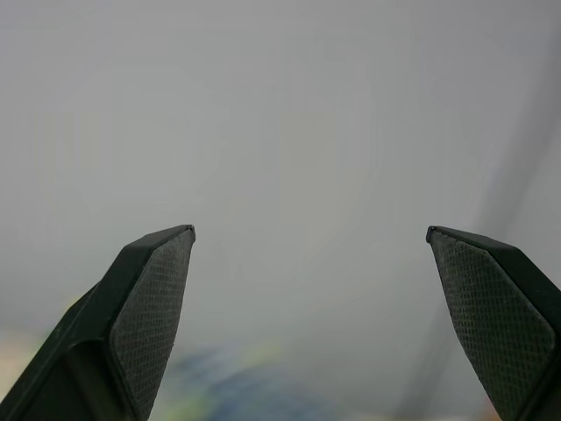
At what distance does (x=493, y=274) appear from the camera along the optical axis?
0.242ft

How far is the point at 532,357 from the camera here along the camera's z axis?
0.205 feet

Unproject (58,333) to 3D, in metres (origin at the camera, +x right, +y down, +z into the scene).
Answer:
(-0.039, 0.021, 0.060)

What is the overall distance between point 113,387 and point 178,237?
40 mm

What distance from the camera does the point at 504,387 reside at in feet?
0.230

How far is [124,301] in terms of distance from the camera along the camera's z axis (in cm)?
6.3

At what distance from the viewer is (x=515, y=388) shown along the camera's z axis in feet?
0.220

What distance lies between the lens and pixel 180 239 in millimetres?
95

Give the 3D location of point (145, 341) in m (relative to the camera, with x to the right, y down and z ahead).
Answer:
(-0.028, 0.026, 0.070)

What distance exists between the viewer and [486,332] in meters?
0.076

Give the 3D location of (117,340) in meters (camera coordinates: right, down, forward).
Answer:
(-0.029, 0.022, 0.060)

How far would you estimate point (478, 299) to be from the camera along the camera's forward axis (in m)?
0.080

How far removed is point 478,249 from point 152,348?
0.252 feet

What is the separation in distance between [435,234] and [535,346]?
0.047m

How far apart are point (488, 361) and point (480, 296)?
0.014 metres

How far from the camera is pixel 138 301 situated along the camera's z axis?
0.067m
